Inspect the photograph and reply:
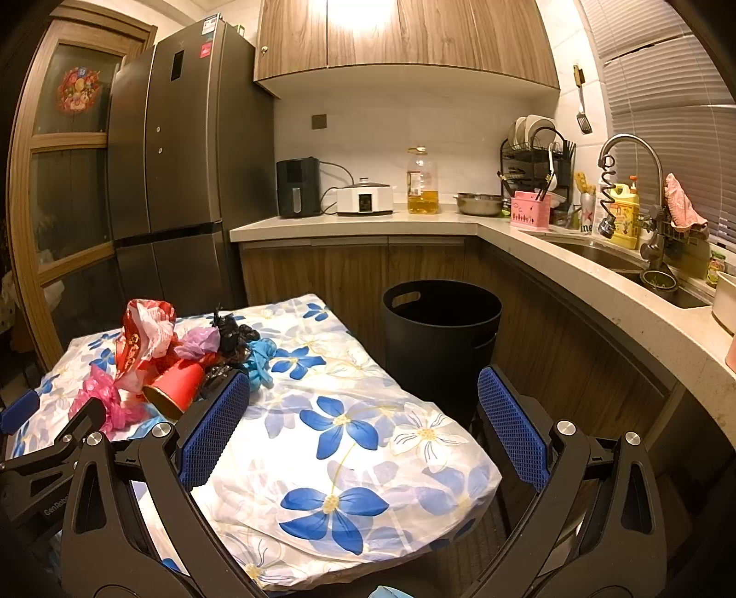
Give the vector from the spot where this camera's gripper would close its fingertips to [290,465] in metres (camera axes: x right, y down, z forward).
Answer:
(-0.083, 0.154, 0.129)

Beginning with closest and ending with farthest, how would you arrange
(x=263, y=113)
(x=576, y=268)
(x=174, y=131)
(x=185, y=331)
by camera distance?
(x=576, y=268) → (x=185, y=331) → (x=174, y=131) → (x=263, y=113)

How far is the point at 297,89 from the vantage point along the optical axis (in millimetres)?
1208

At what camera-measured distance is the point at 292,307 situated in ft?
2.256

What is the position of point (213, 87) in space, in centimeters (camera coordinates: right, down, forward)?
(-58.3, -79.1, 74.0)

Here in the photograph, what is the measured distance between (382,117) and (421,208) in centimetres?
59.3

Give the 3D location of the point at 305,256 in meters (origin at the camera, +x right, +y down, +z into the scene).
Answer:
(-0.231, -0.140, 1.069)

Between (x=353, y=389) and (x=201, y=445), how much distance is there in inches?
12.57

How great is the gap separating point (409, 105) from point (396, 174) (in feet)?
1.408

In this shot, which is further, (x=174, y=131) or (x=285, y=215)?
(x=285, y=215)

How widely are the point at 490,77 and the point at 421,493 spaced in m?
1.539

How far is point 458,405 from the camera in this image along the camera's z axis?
18.44 inches

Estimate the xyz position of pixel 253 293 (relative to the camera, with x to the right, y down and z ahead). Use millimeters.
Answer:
(-479, 3, 1141)

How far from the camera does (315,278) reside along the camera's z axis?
43.20 inches

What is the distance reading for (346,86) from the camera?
1222 mm

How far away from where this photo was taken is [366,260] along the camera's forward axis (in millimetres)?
1058

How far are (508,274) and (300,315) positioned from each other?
0.592m

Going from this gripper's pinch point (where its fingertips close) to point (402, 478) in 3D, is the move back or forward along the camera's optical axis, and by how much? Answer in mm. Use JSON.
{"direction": "forward", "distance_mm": 114}

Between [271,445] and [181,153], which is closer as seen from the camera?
[271,445]

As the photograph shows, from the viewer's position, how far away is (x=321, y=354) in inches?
18.56

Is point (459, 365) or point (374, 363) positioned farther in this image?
point (374, 363)

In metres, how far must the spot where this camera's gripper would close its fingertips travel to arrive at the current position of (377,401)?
0.250

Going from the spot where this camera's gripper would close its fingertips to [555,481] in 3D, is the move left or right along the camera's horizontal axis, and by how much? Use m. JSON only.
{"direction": "right", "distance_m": 0.048}

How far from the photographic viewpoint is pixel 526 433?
71mm

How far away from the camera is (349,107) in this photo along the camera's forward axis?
132.4cm

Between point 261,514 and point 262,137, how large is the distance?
1.528 metres

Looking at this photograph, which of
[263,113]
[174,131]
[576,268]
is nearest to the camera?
[576,268]
